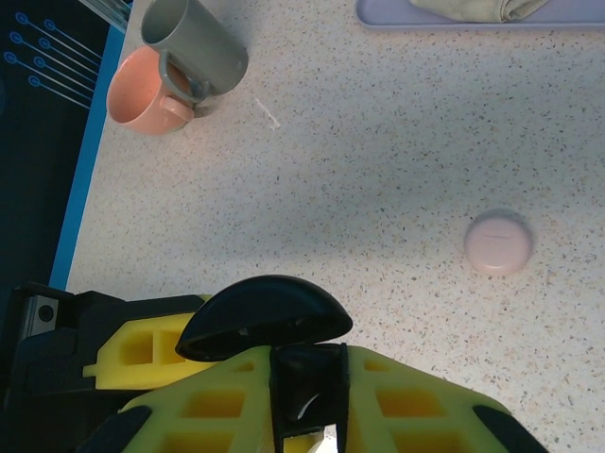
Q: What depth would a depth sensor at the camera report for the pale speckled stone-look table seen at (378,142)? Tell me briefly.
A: The camera is 15.2 inches from the pale speckled stone-look table seen at (378,142).
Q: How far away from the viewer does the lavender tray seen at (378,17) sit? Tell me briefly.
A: The depth is 16.4 inches.
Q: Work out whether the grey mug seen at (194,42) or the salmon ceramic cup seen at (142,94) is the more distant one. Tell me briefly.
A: The salmon ceramic cup is deeper.
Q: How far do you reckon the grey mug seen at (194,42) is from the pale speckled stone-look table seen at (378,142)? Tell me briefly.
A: Just about 9.8 inches.
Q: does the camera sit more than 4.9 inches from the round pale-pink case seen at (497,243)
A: Yes
